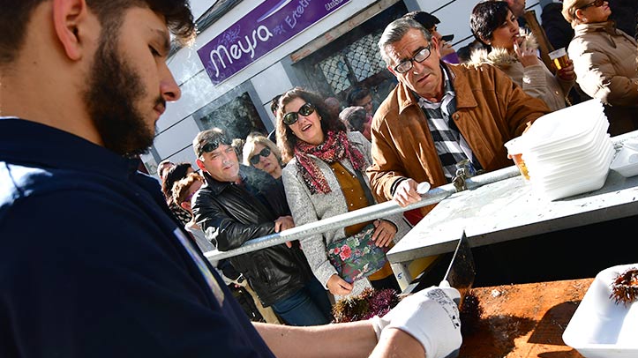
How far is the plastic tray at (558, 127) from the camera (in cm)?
210.2
